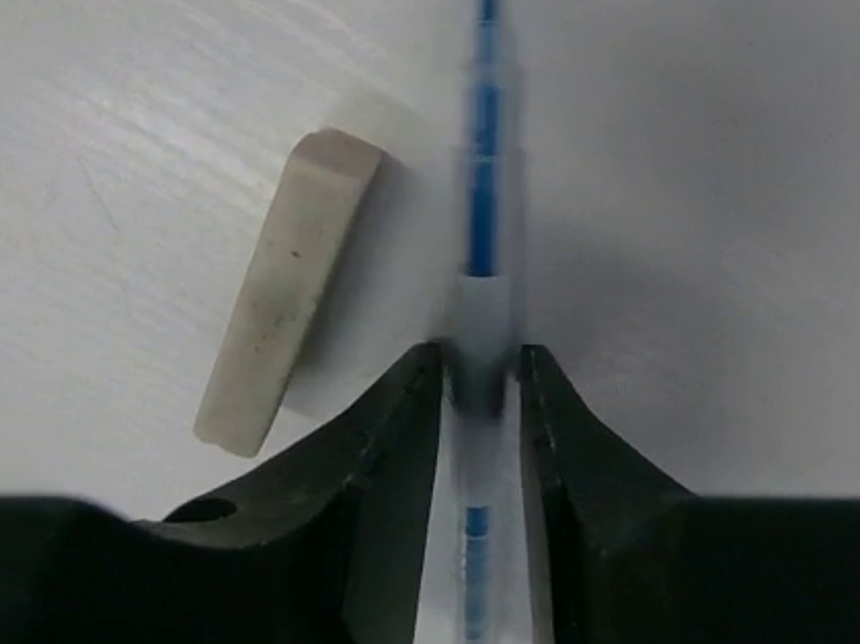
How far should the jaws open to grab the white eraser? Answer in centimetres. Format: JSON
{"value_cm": 1.2}
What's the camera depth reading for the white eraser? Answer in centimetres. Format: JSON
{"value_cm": 11.8}
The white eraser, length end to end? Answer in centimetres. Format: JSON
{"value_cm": 5.6}
